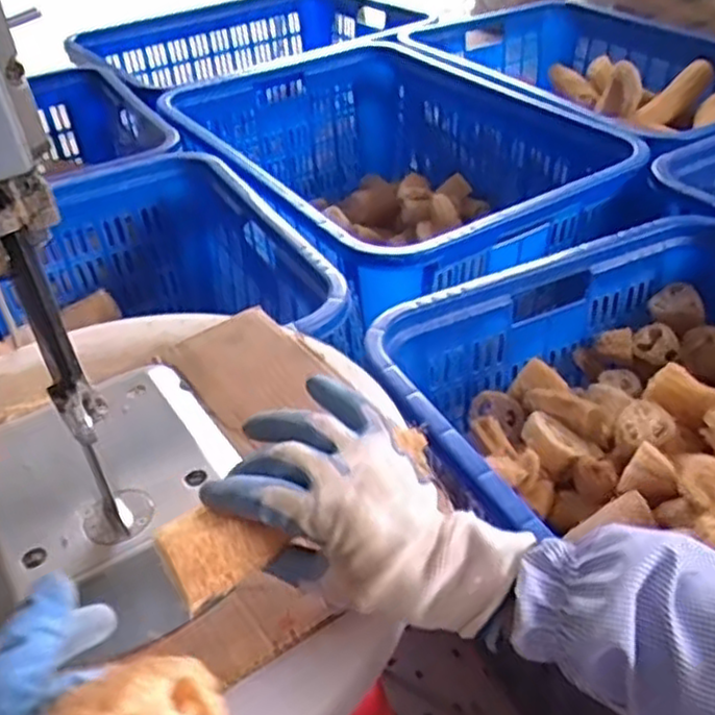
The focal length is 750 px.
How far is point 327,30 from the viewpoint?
7.410 ft

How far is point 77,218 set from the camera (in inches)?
51.06

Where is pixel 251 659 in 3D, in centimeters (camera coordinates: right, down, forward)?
(-6.2, 17.8, 44.5)

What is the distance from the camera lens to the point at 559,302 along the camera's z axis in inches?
40.36

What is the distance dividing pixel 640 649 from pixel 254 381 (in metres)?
0.371

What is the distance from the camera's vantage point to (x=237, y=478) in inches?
16.82

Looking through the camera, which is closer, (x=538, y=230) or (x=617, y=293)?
(x=617, y=293)

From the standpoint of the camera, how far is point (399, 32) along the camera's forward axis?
1848 mm

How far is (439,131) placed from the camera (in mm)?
1734

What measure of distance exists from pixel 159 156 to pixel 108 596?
3.144 ft

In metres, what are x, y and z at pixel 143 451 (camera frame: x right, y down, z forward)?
(-0.165, 0.072, 0.580)

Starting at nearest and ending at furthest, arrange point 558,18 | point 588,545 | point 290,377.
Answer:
point 588,545 → point 290,377 → point 558,18

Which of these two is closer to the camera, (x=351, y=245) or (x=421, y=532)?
(x=421, y=532)

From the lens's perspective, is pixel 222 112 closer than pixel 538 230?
No

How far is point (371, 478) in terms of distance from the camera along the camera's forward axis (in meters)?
0.412

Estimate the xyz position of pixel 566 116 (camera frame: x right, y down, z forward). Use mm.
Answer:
(379, -437, 1366)

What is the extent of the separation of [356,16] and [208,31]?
442 mm

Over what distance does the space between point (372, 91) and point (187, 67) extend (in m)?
0.668

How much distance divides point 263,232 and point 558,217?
465mm

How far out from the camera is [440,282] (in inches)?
43.59

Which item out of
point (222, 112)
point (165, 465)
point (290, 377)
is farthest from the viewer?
point (222, 112)

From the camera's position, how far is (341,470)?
0.415 metres

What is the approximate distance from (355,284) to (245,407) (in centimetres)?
50.1
